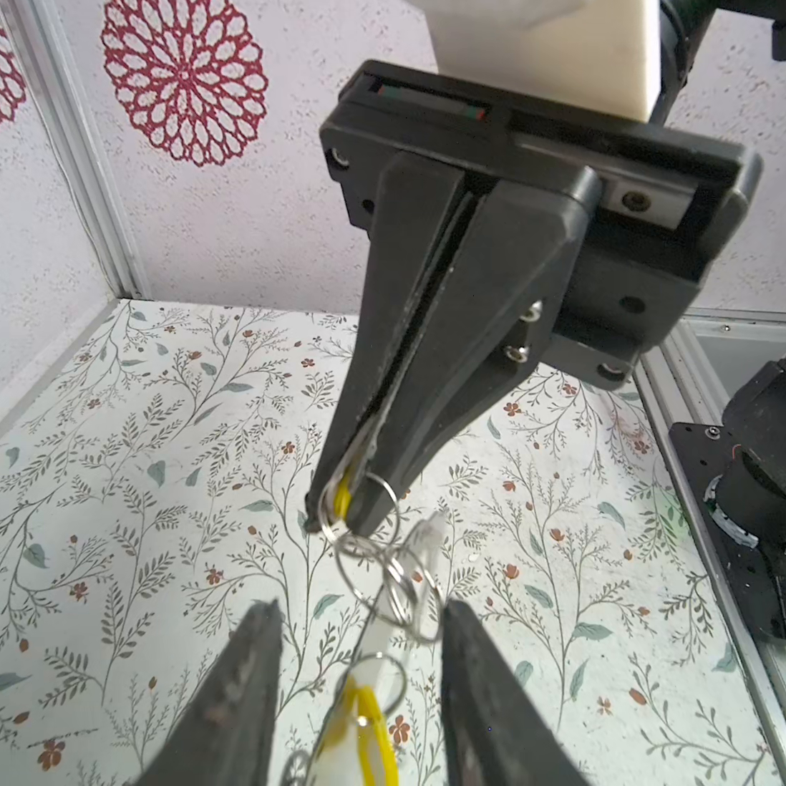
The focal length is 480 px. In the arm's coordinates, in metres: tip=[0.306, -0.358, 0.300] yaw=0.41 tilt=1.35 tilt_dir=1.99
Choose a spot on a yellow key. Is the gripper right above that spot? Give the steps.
Yellow key: pixel (343, 497)
Spot straight below the gripper: below the image
Offset right in the image ≈ -0.002 m
Offset up in the image ≈ 0.023 m
Image right, in the arm's axes = (cos(yaw), sin(yaw)) = (cos(0.41), sin(0.41)) = (0.917, 0.399)
Image up, in the arm's axes = (-sin(yaw), cos(yaw)) = (-0.399, 0.917)
Move = offset right × image right + offset up × image up = -0.002 × (0.917, 0.399) + 0.023 × (-0.399, 0.917) = (-0.011, 0.020) m
Target = tip + move = (0.306, -0.358) + (-0.011, 0.020) = (0.295, -0.338) m
Length of the move = √((-0.011)² + 0.020²) = 0.023 m
Lined up (within 0.02 m)? 0.023 ≥ 0.02, so no
